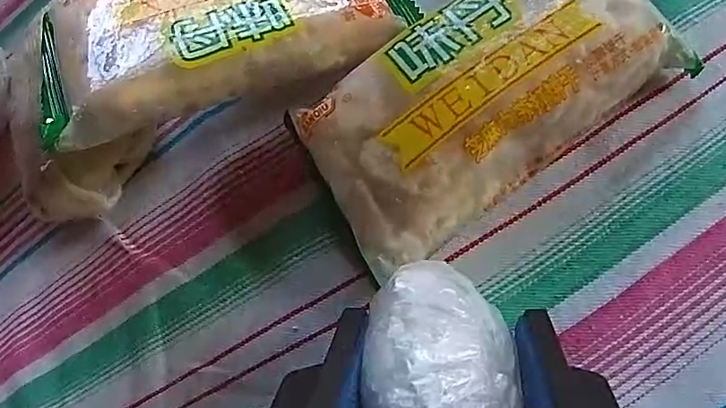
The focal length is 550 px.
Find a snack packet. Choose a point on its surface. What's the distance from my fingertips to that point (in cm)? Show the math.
Where the fingertips would meet: pixel (448, 330), depth ≈ 12.9 cm
Snack packet: pixel (488, 88), depth ≈ 12.5 cm
Forward = object depth - fingertip depth = 12.5 - 12.9 = -0.4 cm
Right of the fingertips ≈ 0.9 cm
Down from the fingertips ≈ -5.7 cm
Distance = √(forward² + right² + down²) = √((-0.4)² + 0.9² + (-5.7)²) = 5.8 cm
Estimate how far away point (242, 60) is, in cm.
13.1
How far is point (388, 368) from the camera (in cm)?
10.2
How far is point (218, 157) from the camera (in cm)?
16.1
